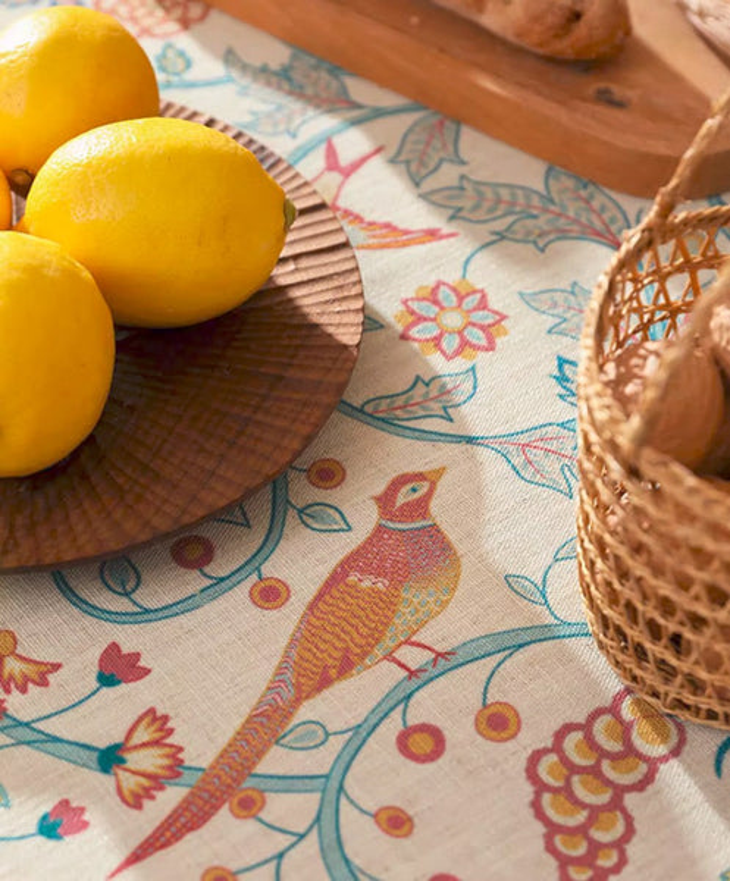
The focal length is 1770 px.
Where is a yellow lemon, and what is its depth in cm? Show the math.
Position in the image: (163, 218)
Edge pixels: (34, 182), (278, 253)
Size in pixels = sqrt((278 - 34)^2 + (253 - 182)^2) = 254 px
Real size ≈ 8.2 cm
Depth = focal length * real size / size in pixels = 1770 * 8.2 / 254 = 57.1 cm
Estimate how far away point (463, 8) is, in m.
0.752
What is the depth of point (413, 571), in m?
0.574
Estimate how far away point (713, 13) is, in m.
0.745
